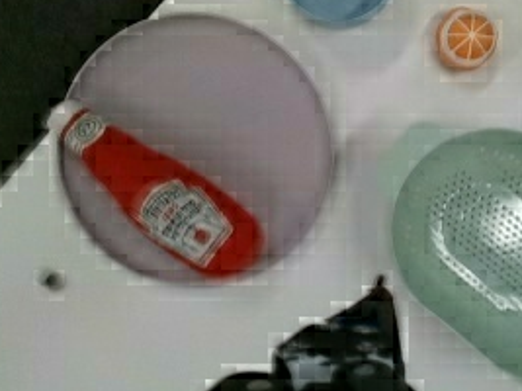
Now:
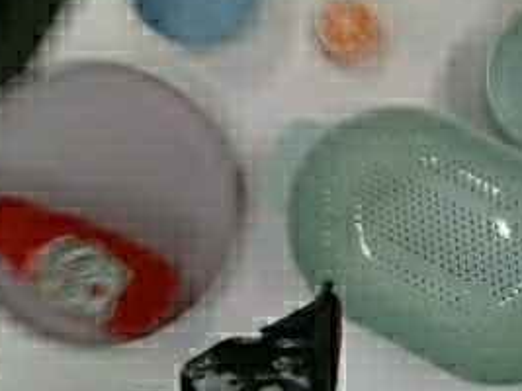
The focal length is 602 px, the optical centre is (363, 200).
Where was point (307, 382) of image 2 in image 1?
on the gripper
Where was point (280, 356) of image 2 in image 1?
on the gripper
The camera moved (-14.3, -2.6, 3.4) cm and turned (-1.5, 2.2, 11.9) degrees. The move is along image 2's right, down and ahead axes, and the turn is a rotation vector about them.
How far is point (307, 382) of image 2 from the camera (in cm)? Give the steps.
Match in image 1: it moves with the camera, so can't triangulate
Estimated depth ≈ 10.8 cm
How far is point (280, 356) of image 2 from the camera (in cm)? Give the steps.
Match in image 1: it moves with the camera, so can't triangulate
Estimated depth ≈ 11.7 cm
